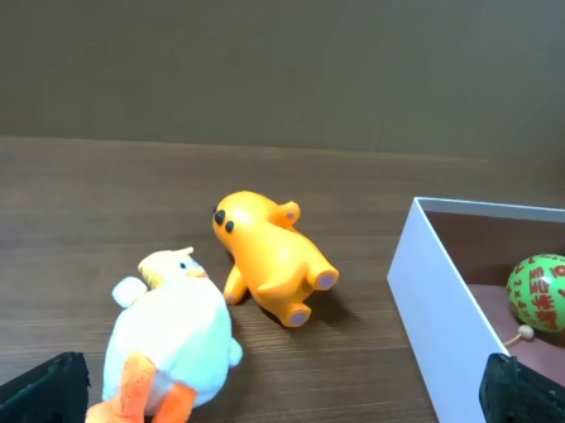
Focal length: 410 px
How far is the orange toy at x=281, y=269 from me, looking through this camera? about 30.6 centimetres
Is the green ball less than 60 centimetres from where the fingers end? yes
